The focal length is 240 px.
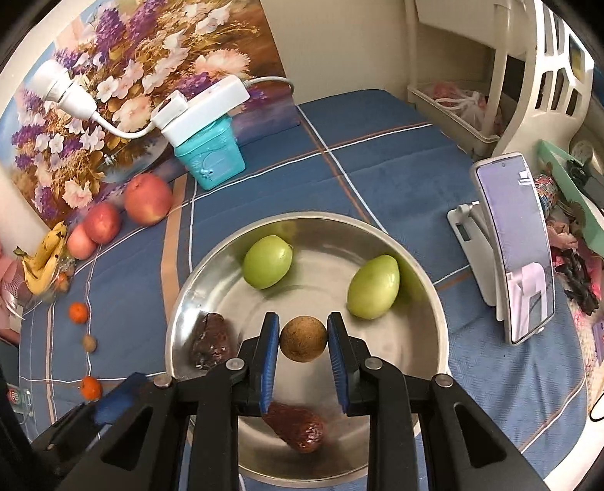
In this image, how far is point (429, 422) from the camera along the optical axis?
5.5 centimetres

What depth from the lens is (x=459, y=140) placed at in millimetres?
316

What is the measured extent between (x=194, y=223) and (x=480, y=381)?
35.4cm

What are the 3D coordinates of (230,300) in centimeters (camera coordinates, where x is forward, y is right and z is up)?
(21.9, -7.0, -5.3)

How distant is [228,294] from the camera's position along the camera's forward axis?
8.72 inches

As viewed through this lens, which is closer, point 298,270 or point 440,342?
point 440,342

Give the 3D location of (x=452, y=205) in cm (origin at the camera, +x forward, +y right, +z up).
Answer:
(22.4, 16.9, 4.7)

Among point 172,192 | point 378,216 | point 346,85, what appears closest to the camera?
point 378,216

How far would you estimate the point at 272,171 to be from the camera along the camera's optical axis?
0.30 meters

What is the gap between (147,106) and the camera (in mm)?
256

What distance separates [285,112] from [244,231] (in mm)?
230

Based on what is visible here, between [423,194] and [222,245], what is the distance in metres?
0.22

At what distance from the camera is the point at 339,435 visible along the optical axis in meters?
0.14

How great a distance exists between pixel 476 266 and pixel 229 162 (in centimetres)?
31.7

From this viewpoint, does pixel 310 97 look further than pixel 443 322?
Yes

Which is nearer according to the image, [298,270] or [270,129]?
[298,270]

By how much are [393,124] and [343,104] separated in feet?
0.35

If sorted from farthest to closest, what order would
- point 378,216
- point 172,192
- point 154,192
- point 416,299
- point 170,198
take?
point 172,192 > point 170,198 > point 154,192 > point 378,216 > point 416,299

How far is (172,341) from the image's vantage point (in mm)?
178

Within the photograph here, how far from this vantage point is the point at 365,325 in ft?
0.61

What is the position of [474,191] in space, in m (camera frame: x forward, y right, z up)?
(0.228, 0.209, 0.069)

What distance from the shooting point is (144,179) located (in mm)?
274

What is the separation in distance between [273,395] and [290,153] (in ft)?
0.96
